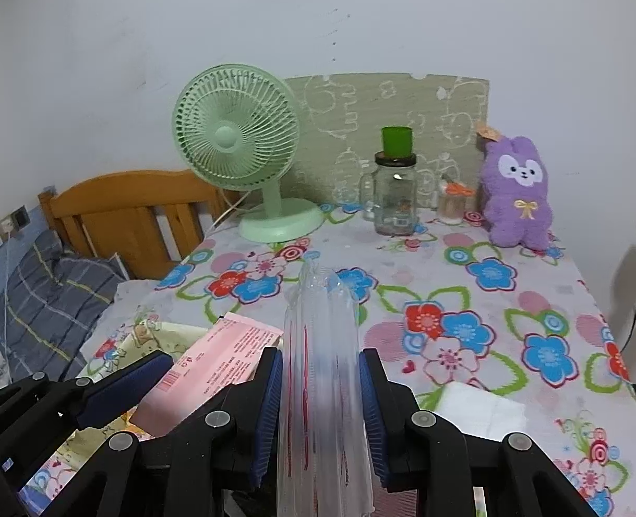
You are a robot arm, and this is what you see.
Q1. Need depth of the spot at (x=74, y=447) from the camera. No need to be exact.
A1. ~17 centimeters

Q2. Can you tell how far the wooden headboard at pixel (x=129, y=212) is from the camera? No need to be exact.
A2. ~86 centimeters

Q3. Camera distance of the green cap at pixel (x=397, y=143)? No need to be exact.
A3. ~49 centimeters

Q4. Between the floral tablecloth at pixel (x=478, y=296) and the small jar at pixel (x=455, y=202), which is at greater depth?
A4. the small jar

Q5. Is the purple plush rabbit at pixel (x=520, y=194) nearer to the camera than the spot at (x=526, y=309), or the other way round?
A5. the spot at (x=526, y=309)

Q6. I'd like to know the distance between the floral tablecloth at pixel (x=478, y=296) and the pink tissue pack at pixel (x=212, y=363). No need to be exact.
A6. ~37 centimeters

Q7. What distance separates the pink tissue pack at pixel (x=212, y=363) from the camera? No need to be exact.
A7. ~15 centimeters

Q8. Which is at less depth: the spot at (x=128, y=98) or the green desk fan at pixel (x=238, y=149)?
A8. the green desk fan at pixel (x=238, y=149)

